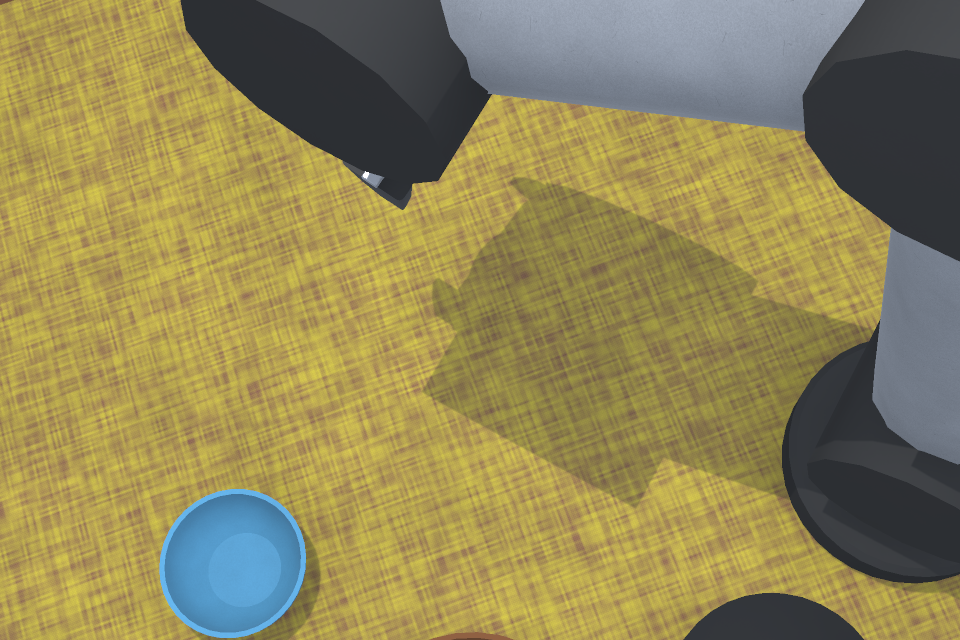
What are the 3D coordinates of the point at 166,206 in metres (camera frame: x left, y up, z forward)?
(0.205, 0.074, 0.876)

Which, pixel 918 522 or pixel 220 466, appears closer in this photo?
pixel 918 522

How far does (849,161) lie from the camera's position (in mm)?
391

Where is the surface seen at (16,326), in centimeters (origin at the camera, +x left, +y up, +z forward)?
(29.6, -0.4, 85.6)

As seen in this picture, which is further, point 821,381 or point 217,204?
point 217,204

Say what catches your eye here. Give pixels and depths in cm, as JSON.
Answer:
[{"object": "bowl", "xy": [232, 563], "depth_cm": 79.5}]

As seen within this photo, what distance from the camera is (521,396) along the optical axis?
32.27 inches

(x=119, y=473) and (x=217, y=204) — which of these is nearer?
(x=119, y=473)

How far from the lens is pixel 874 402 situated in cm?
65.3

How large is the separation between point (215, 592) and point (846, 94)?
0.545 meters

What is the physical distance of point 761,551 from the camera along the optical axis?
780mm

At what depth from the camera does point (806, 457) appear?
0.761 meters

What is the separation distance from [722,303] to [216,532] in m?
0.337

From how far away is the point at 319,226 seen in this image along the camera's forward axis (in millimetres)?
864

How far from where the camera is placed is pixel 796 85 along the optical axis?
386mm

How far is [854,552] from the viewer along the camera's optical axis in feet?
2.443

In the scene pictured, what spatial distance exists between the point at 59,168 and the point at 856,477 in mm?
548

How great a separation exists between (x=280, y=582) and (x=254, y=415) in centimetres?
10.5
